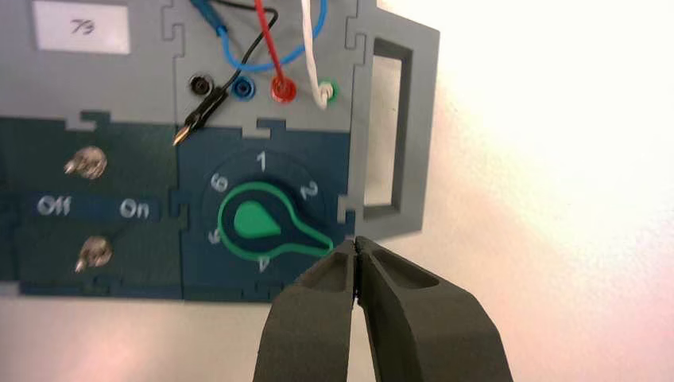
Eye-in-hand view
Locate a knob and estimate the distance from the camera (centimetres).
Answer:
(x=259, y=222), 18 cm
